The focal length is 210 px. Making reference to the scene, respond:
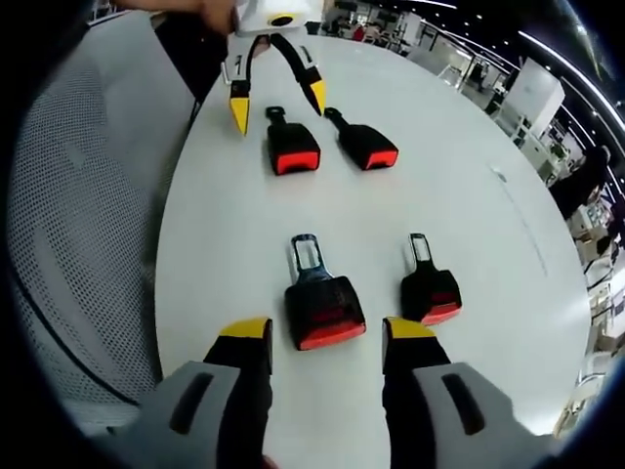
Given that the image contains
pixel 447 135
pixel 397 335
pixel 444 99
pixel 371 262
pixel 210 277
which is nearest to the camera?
pixel 397 335

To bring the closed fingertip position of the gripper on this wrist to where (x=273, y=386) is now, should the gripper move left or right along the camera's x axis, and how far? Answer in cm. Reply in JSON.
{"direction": "left", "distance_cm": 3.8}

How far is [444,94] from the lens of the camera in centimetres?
54.7

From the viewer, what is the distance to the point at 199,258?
0.519 feet

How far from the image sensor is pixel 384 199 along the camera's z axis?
0.755 ft

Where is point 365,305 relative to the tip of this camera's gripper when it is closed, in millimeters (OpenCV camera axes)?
(35, -1, 41)

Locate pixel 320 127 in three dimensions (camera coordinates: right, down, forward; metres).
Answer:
(0.002, -0.158, 0.278)

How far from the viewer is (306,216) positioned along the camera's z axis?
19.9 centimetres

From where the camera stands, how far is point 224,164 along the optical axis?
21.5cm

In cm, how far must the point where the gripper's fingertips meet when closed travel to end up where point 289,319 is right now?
3.6

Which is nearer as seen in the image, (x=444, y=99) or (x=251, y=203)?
(x=251, y=203)

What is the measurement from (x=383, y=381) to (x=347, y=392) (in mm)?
32

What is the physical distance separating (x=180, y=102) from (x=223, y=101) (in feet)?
0.28

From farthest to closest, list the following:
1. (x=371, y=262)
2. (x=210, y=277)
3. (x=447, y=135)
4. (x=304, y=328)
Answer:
(x=447, y=135) > (x=371, y=262) > (x=210, y=277) > (x=304, y=328)

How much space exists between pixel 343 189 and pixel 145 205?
0.23 meters

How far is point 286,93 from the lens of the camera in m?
0.32

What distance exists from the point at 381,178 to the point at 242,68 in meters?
0.22

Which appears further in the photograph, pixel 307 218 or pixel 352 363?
pixel 307 218

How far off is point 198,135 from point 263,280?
0.23m

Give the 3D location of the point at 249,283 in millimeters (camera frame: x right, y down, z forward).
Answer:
(-57, 40, 158)

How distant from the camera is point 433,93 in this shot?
52.7cm

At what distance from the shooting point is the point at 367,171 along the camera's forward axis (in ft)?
0.81

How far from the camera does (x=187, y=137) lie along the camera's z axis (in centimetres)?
23.1

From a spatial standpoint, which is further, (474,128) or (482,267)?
(474,128)

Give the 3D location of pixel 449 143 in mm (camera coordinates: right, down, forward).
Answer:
(271, -190, 339)

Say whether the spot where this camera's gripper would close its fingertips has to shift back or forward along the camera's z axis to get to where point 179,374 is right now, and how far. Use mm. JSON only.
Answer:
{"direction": "back", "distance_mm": 77}

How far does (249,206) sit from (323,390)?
17.6 cm
